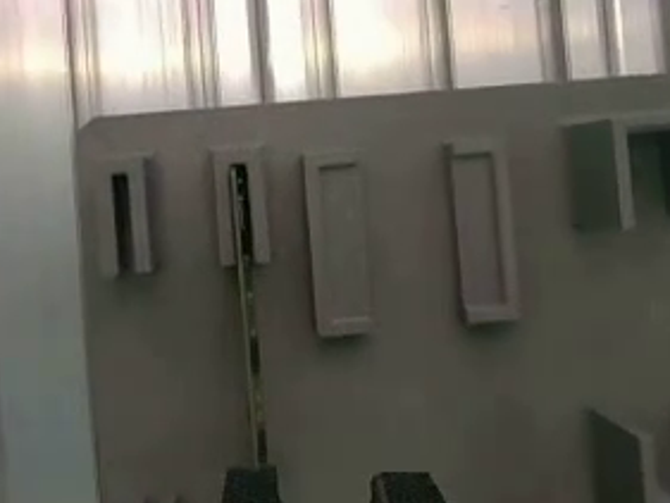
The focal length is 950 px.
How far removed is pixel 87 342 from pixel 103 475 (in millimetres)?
43

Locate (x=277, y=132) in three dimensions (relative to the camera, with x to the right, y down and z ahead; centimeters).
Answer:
(-1.9, -3.9, 30.6)

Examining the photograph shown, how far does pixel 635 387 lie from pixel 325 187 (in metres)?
0.123

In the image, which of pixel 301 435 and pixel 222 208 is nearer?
pixel 222 208

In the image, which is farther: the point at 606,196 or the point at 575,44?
the point at 575,44

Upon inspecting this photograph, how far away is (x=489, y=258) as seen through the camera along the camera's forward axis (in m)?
0.309

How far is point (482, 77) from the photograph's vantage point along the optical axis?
1.046 ft

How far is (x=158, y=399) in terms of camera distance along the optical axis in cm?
31.0

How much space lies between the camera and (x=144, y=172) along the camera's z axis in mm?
286

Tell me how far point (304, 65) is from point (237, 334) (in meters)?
0.092

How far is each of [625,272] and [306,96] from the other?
121mm

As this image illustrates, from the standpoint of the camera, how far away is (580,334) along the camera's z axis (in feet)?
1.058

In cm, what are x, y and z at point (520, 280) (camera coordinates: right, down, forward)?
(6.1, 0.9, 31.9)

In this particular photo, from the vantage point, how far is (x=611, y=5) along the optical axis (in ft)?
1.064

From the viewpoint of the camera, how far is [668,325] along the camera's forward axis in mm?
326

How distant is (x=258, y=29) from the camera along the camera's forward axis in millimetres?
313

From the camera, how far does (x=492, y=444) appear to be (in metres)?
0.322

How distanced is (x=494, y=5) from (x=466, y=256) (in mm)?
86

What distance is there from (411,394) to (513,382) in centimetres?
3.4

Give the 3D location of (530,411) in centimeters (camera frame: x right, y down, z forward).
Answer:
(6.3, 5.1, 32.3)
